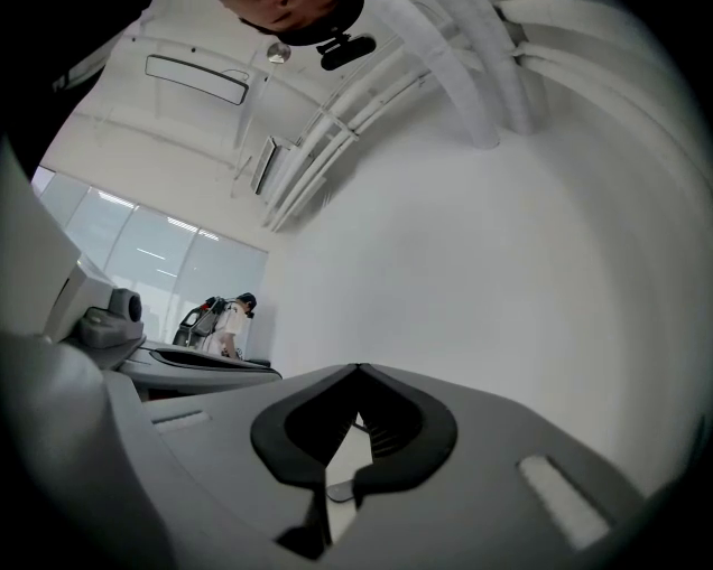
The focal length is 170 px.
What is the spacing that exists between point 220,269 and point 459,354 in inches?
105.60

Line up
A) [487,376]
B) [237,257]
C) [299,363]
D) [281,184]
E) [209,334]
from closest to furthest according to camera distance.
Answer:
[487,376], [209,334], [299,363], [281,184], [237,257]

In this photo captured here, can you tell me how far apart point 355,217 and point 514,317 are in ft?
3.73

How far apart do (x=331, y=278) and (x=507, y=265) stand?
1.07 m

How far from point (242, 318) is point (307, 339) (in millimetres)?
548

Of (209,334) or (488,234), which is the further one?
(209,334)

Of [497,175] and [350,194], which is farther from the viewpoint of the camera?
[350,194]

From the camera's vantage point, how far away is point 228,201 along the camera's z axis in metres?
2.08

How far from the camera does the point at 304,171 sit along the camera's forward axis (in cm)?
160.2

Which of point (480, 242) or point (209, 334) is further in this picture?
point (209, 334)

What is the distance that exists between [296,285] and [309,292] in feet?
1.43

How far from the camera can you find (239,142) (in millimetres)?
1650

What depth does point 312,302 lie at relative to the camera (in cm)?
141.2

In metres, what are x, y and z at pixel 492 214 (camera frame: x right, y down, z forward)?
(0.504, -0.260, 0.498)

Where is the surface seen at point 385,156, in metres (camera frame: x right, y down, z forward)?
(0.233, -1.055, 1.173)

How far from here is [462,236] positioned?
0.58 meters

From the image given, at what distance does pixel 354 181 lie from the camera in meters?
1.44

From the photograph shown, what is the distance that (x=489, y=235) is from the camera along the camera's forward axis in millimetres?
499

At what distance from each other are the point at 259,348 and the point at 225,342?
3.677 ft

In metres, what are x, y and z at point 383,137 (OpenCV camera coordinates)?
(0.260, -1.413, 1.293)

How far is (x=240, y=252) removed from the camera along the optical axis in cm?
216.5

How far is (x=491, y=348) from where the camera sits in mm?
417

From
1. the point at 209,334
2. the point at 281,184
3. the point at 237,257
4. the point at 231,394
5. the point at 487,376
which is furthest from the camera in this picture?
the point at 237,257
